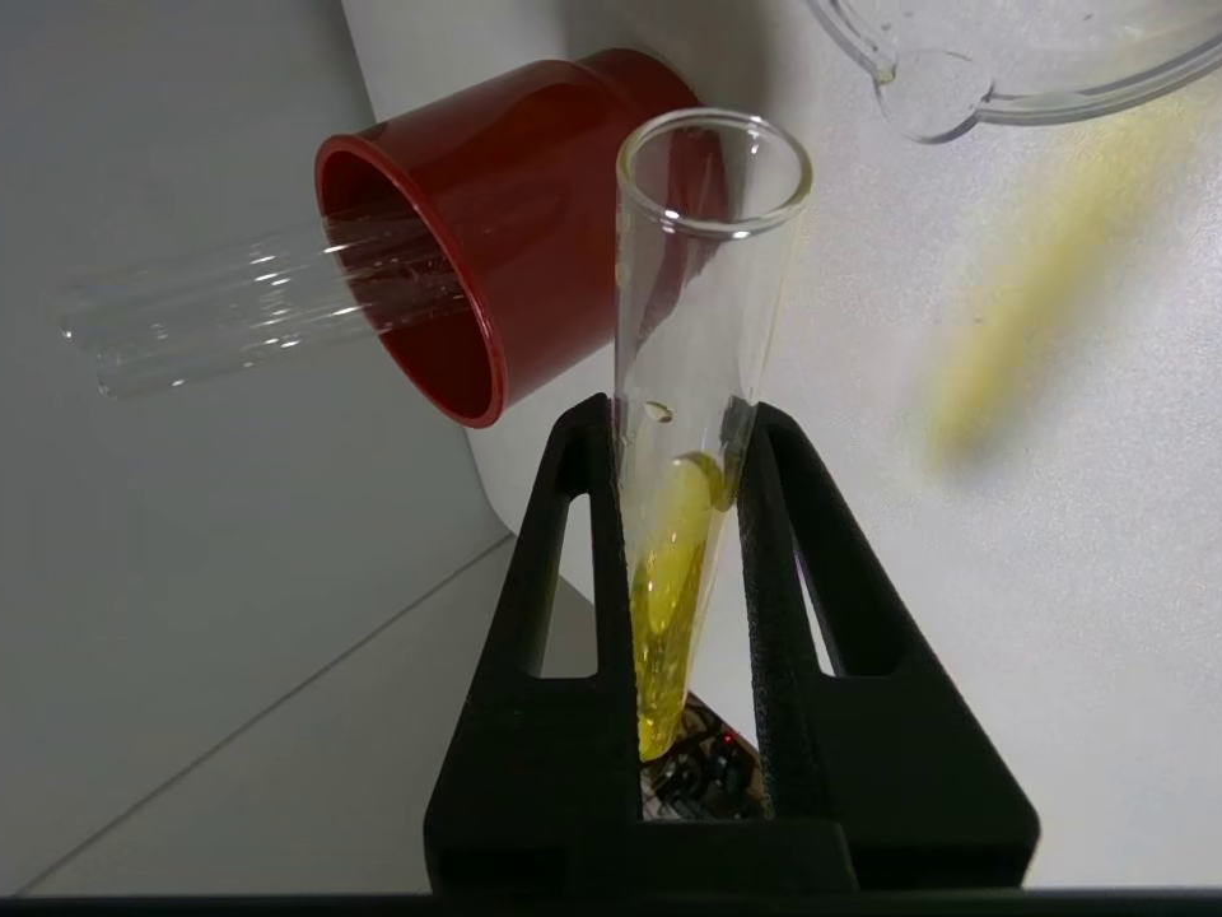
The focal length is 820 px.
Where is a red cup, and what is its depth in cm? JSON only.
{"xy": [494, 161], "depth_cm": 19.3}
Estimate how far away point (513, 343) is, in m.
0.197
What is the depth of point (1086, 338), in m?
0.179
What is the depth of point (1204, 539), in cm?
18.3
